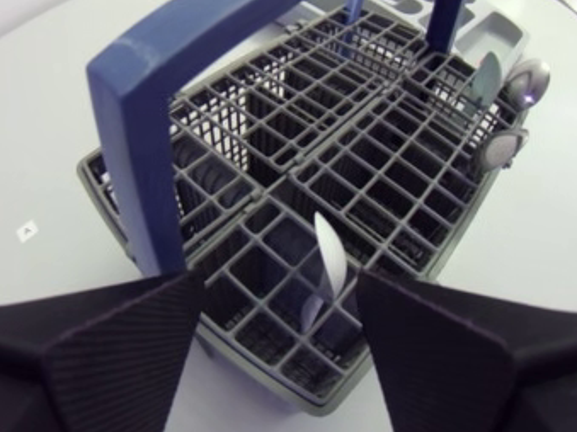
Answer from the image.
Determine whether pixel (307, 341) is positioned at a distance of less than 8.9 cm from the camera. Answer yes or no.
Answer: no
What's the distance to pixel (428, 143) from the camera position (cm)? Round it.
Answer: Its depth is about 18 cm.
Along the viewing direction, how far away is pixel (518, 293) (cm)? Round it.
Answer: Somewhere near 27 cm.
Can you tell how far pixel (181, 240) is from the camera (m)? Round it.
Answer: 0.10 m or so.
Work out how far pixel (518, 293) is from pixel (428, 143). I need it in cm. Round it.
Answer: Estimated: 18 cm.
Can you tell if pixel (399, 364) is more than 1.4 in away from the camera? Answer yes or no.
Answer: yes
